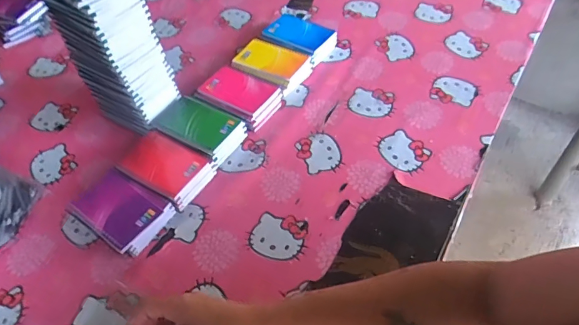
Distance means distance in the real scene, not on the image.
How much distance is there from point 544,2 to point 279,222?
0.855 m

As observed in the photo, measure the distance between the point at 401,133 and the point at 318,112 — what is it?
6.08 inches

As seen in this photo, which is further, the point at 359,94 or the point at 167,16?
the point at 167,16

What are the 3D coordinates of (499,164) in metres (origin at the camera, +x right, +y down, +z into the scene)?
(0.879, 0.007, 1.818)

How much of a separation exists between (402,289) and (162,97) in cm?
53.6

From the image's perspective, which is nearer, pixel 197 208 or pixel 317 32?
pixel 197 208

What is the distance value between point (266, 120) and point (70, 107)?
1.289ft

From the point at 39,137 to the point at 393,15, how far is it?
787 mm

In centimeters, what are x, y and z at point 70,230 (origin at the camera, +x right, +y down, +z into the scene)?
(-33.9, 10.5, 67.5)

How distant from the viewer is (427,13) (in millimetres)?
996

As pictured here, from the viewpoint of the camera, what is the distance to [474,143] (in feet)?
2.429

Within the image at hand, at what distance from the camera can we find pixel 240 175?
2.369 feet

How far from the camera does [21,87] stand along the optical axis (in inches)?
36.00

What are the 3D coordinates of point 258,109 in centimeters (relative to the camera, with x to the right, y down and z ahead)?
(-5.5, -9.4, 76.9)

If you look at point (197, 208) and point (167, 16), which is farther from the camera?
point (167, 16)

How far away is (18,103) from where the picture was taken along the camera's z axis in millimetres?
881

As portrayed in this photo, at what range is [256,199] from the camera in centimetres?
69.0

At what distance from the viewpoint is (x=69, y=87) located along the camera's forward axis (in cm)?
89.8

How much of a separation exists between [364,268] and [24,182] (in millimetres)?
562

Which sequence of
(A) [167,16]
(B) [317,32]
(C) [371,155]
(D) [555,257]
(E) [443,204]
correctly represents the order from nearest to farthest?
1. (D) [555,257]
2. (E) [443,204]
3. (C) [371,155]
4. (B) [317,32]
5. (A) [167,16]

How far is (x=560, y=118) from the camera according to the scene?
2086 mm

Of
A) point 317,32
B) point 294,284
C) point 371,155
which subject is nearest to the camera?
point 294,284

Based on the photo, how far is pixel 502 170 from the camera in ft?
5.935
